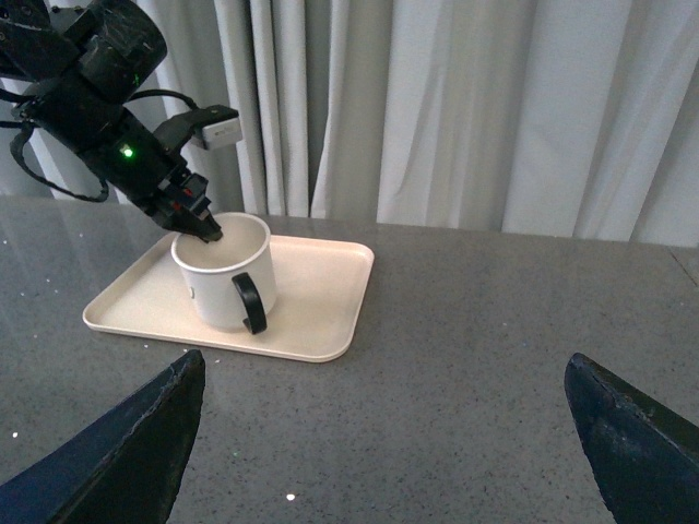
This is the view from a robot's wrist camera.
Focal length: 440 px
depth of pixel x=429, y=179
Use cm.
Around 63 cm.
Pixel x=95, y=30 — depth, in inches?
It's about 12 in away.
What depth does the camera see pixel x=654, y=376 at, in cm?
Roughly 42 cm from the viewpoint.
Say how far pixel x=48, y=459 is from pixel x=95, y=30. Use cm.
About 35 cm.
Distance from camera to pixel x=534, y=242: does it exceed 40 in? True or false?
False.
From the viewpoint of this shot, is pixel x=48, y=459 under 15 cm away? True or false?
True.
